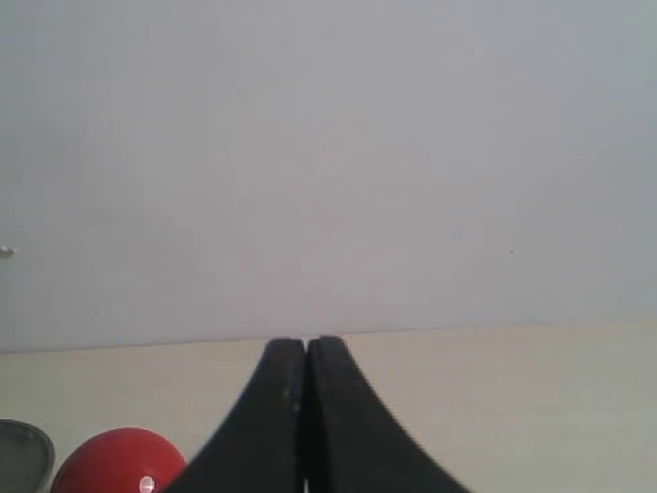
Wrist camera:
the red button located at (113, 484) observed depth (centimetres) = 41.7
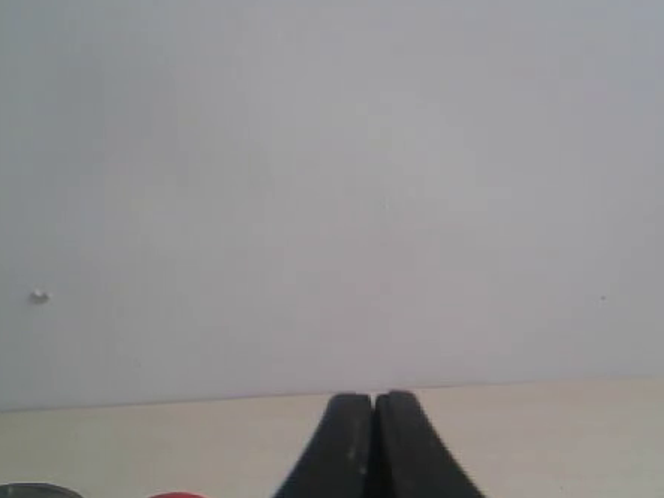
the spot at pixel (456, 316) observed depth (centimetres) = 69.7
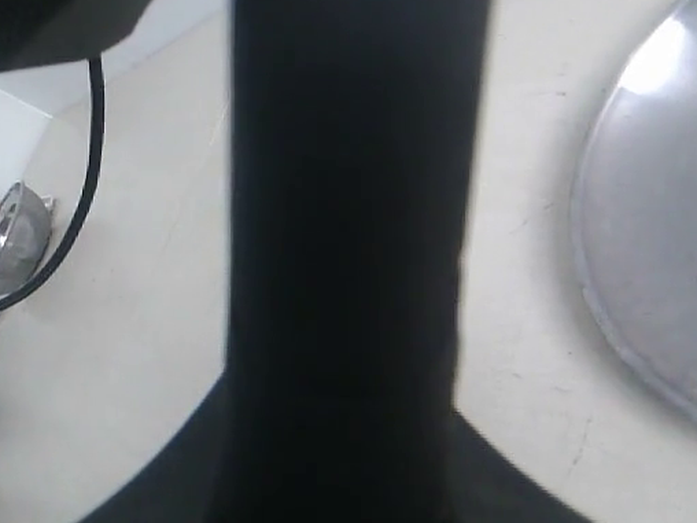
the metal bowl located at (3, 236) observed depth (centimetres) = 99.9
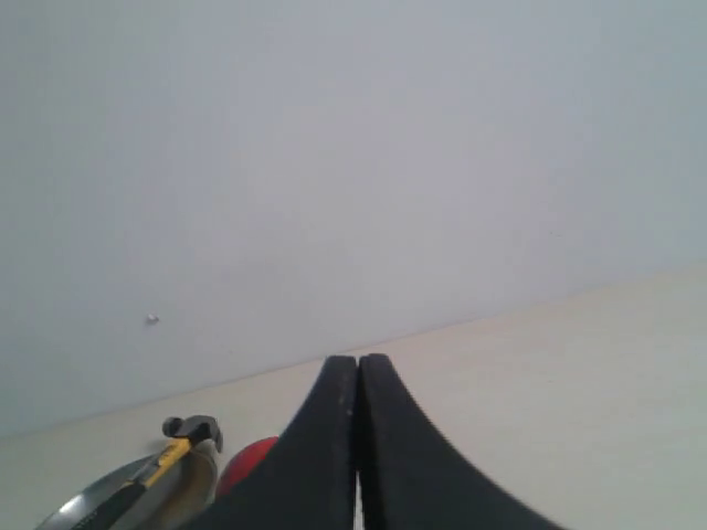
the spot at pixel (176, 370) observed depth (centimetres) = 76.6
